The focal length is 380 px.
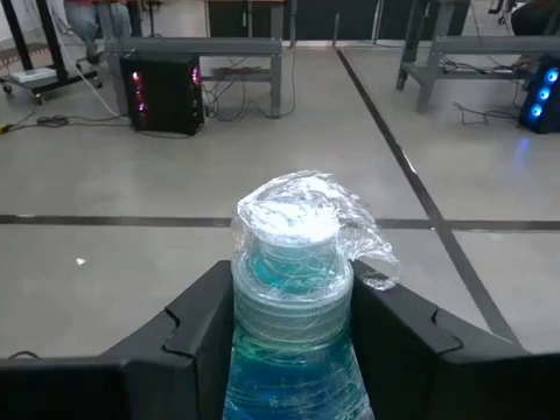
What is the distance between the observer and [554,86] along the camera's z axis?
2596mm

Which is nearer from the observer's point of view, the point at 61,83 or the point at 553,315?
the point at 553,315

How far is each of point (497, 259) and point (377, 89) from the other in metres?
2.19

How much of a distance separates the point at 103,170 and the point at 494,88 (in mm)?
3415

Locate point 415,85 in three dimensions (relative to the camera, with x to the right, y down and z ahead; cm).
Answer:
(123.3, -113.2, 351.5)

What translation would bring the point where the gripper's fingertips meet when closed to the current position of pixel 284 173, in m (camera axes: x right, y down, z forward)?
(0.016, -0.227, 2.057)

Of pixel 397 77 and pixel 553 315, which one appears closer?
pixel 553 315

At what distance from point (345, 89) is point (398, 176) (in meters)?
1.50

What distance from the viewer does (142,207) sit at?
1.85m

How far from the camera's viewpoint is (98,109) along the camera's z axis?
281.4 centimetres

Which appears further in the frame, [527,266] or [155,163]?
[155,163]

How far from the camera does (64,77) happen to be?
116.01 inches

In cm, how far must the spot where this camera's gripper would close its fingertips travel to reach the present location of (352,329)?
2.3

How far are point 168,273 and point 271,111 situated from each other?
1.73 metres

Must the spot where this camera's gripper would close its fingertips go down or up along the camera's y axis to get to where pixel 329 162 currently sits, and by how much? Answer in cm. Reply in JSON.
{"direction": "up", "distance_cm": 30.1}

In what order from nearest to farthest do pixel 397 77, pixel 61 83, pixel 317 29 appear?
pixel 61 83
pixel 397 77
pixel 317 29

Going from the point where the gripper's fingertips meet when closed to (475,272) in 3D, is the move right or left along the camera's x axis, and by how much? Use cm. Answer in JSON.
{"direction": "right", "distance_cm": 78.8}

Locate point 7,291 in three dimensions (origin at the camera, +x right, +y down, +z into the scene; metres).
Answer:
(-1.038, 0.309, 1.374)

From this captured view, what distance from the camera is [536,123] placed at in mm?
2782

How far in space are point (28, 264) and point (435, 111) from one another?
9.510 feet

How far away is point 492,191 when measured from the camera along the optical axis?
2098 millimetres

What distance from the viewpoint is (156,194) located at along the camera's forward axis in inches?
76.62

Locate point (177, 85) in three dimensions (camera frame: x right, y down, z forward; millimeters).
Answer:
(-647, -785, 2357)

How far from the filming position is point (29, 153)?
2.23 metres

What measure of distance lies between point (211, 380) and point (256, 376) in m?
0.02

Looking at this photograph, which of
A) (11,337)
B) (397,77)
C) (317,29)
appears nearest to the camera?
(11,337)

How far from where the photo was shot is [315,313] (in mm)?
86
